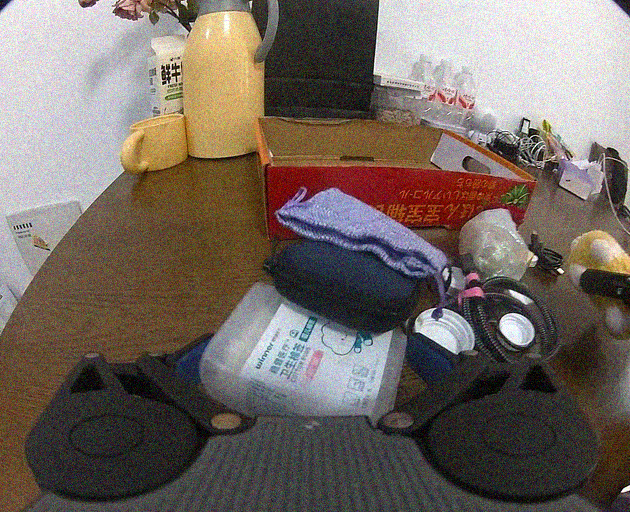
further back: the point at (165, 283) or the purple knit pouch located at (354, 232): the point at (165, 283)
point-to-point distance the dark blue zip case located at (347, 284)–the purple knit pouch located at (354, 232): 3.0cm
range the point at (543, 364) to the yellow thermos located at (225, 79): 47.4cm
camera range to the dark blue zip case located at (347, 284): 12.2cm
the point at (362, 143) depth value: 44.1cm
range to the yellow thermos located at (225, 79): 36.4cm
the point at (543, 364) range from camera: 7.1cm
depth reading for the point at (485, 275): 20.8cm
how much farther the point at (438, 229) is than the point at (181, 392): 22.5cm
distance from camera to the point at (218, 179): 37.2cm
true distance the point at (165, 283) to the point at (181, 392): 16.4cm
